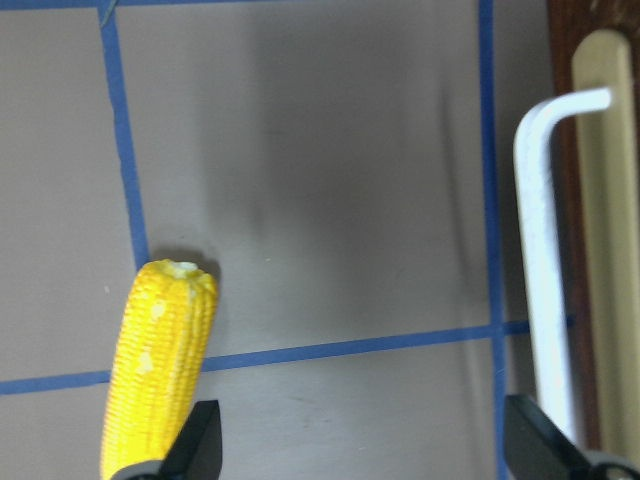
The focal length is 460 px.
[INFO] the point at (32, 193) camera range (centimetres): 29.6
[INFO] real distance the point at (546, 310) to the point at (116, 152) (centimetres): 26.3
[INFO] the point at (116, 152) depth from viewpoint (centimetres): 29.8
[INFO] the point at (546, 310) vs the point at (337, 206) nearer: point at (546, 310)
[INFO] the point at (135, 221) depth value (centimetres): 30.6
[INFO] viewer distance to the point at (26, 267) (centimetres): 30.2
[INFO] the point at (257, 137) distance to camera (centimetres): 30.6
